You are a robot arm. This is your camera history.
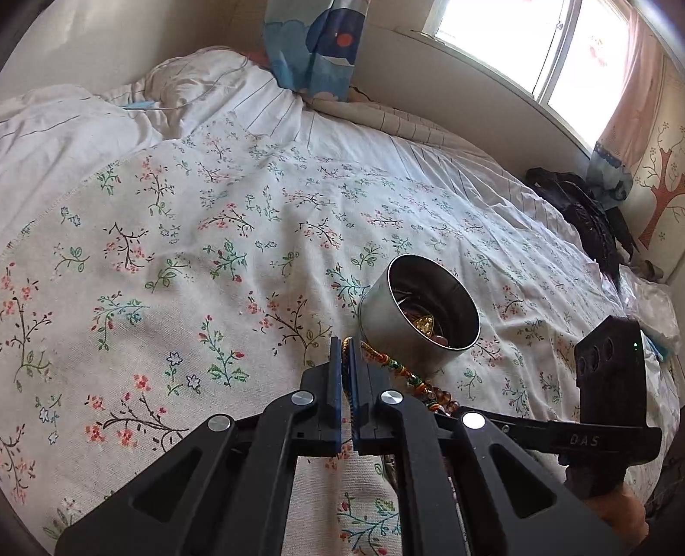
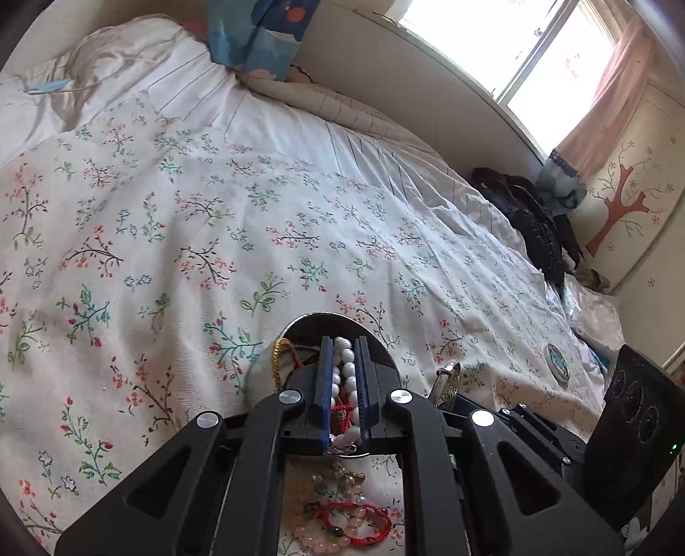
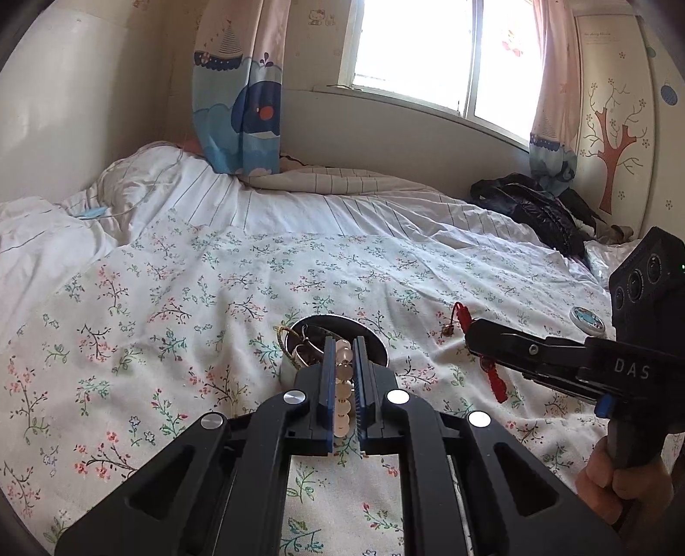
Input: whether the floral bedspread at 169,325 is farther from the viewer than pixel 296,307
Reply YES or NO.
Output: NO
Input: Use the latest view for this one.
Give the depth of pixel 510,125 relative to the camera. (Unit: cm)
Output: 113.3 centimeters
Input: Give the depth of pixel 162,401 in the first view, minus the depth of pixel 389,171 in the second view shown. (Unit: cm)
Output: -51.5 centimeters
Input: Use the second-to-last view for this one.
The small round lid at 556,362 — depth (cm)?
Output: 40.9 centimeters
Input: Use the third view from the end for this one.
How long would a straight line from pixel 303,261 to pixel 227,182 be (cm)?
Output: 19.1 centimeters
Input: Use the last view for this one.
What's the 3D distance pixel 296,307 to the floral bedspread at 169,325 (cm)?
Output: 16.3 centimeters
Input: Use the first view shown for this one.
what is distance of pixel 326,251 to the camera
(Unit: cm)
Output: 26.4 centimeters
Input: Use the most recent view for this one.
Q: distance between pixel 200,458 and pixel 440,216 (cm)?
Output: 88.8 centimeters
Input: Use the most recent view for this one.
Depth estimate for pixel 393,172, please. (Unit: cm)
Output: 109.0 centimeters
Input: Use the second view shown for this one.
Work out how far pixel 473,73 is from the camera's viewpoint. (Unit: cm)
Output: 88.9 centimeters
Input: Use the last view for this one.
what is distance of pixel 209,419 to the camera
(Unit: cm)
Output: 6.6 centimeters
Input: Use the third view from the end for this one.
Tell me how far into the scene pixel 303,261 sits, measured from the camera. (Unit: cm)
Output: 24.2 centimeters
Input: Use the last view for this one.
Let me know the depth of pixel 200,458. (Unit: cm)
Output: 5.0 centimeters
